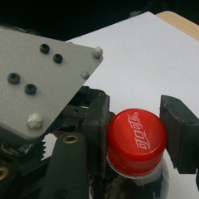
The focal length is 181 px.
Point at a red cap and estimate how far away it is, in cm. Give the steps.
Position in the image: (136, 135)
Edges: (108, 142), (166, 144)
Size in pixels = sqrt((166 - 108)**2 + (144 - 142)**2) = 58 px
Actual size ~ 3.2 cm
Depth = focal length * actual size / size in pixels = 181 * 3.2 / 58 = 10.0 cm
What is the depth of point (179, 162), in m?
0.09
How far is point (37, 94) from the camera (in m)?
0.06
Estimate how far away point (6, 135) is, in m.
0.09
